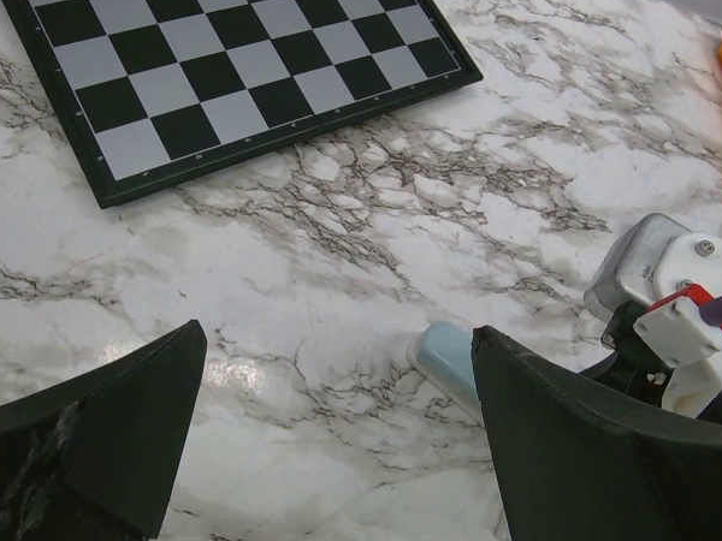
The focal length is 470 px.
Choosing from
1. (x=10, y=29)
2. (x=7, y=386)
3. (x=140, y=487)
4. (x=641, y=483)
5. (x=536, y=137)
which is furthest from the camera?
(x=536, y=137)

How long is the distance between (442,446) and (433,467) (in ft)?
0.047

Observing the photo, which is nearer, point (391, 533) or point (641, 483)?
point (641, 483)

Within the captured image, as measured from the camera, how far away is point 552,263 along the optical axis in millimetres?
387

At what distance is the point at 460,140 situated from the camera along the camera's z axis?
1.323ft

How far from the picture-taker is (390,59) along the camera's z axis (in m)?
0.384

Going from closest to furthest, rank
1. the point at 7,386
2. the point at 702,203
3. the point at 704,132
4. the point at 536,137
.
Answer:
the point at 7,386
the point at 536,137
the point at 702,203
the point at 704,132

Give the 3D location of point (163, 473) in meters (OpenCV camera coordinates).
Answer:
(-0.050, 0.051, 0.116)

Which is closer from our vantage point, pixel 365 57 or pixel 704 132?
pixel 365 57

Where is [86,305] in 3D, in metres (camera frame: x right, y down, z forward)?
(-0.169, 0.022, 0.285)

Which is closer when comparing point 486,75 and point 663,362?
point 663,362

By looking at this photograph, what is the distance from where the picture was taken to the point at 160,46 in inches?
13.09

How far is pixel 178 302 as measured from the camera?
0.986 ft

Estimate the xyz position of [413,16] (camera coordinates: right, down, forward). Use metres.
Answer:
(0.045, -0.219, 0.406)

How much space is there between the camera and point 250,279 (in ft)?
1.042

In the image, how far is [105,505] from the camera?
90 mm

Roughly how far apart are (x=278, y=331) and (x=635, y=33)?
50.8 cm

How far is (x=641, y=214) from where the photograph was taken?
0.431 m

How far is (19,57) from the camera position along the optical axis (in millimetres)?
325

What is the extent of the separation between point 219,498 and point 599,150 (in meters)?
0.429

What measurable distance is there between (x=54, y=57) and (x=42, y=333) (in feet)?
0.603

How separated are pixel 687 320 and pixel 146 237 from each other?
0.295m

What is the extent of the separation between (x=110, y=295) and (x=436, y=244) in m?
0.229
